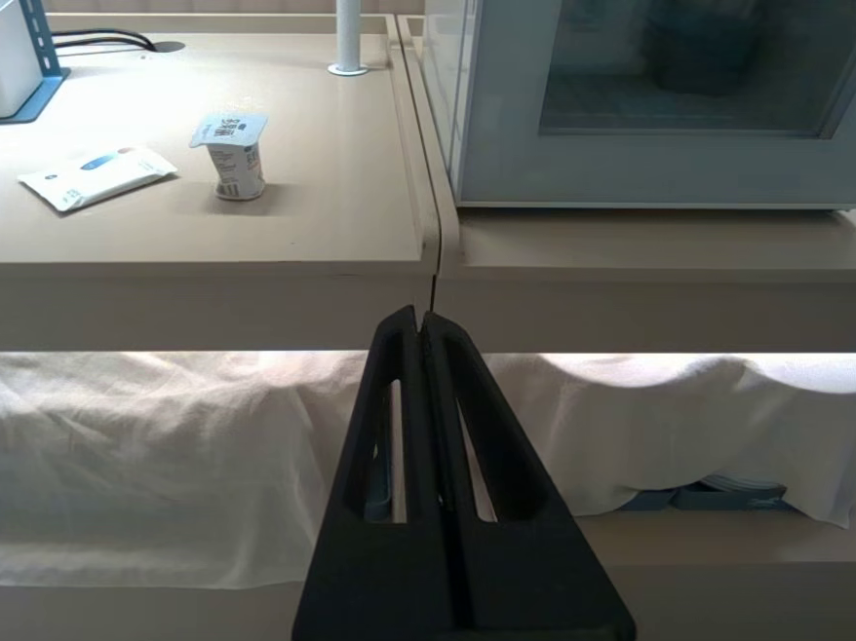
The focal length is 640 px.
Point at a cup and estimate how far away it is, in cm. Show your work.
Position in the image: (233, 155)
Edge pixels: (228, 113), (228, 200)
Size in pixels = 200 − 113 = 87 px
Physical size ≈ 7.7 cm
Depth = focal length × physical size / size in pixels = 640 × 7.7 / 87 = 56.6 cm
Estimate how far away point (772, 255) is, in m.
0.541
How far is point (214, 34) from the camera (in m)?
1.006
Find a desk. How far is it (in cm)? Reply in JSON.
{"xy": [80, 243], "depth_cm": 53.1}
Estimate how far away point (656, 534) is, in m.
0.902
